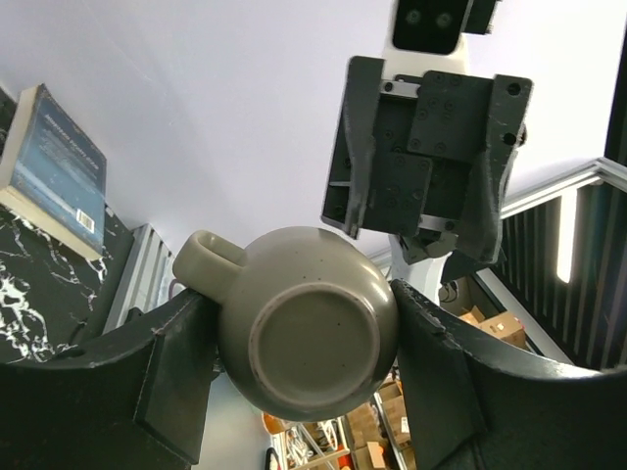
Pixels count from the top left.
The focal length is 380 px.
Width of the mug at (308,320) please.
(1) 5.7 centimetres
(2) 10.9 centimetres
1
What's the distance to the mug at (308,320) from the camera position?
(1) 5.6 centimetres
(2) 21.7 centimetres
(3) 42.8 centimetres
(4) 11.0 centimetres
4
